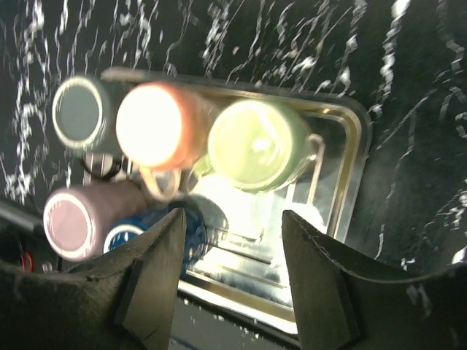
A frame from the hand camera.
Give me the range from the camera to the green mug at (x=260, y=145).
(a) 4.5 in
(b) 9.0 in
(b)

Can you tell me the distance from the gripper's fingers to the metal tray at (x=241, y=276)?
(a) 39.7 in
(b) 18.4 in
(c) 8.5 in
(c)

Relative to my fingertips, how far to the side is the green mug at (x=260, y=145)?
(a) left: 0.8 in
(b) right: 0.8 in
(b)

